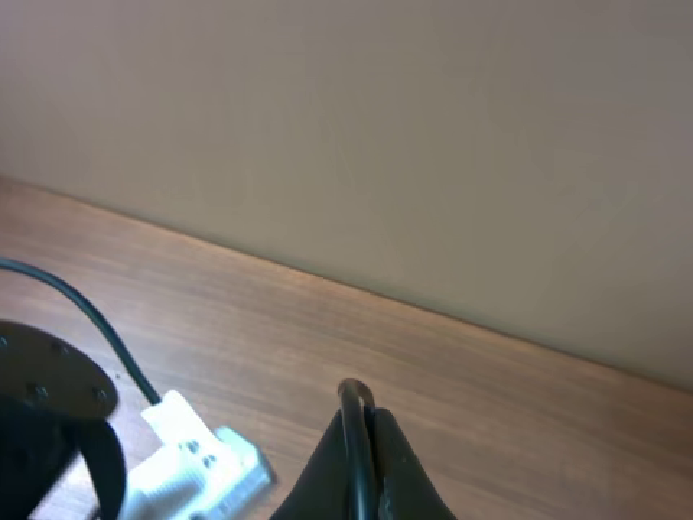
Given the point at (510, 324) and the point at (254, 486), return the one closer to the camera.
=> The point at (254, 486) sits closer.
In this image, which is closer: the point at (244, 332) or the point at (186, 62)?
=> The point at (186, 62) is closest.
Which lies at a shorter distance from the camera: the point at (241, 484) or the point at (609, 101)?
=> The point at (241, 484) is nearer.
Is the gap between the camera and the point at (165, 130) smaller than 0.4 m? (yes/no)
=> No
